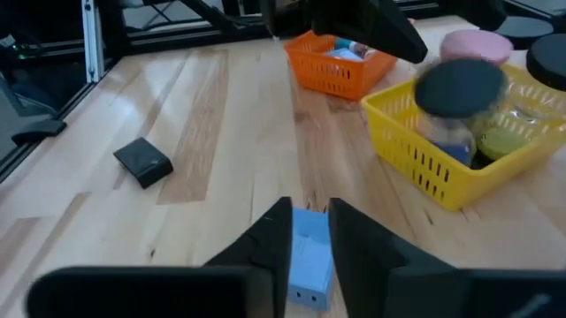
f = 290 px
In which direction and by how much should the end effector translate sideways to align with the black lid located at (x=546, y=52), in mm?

151 right

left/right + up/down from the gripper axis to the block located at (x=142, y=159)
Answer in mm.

150 left, 43 down

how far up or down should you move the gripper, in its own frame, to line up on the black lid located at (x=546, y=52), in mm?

56 up

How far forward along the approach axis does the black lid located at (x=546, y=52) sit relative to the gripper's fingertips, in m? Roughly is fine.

0.09

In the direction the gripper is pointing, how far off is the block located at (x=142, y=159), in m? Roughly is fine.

0.17

